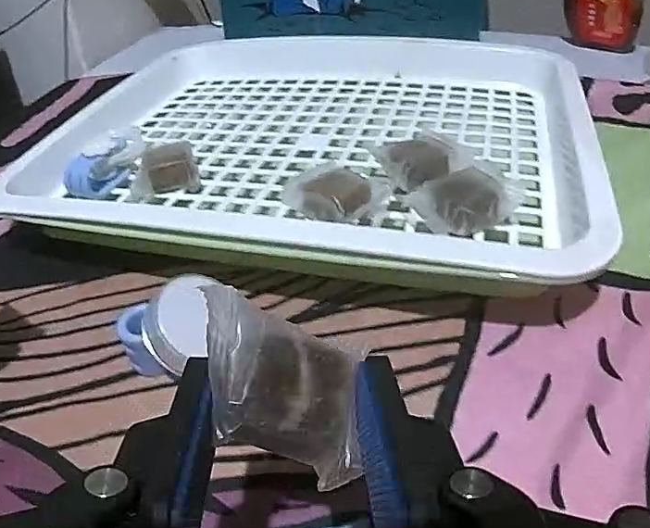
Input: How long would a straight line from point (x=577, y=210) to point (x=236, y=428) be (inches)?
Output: 7.2
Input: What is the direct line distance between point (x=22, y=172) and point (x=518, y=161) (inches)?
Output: 11.1
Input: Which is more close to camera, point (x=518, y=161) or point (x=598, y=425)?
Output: point (x=598, y=425)
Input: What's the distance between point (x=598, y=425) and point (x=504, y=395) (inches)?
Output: 1.4
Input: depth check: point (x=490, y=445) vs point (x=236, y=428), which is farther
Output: point (x=490, y=445)
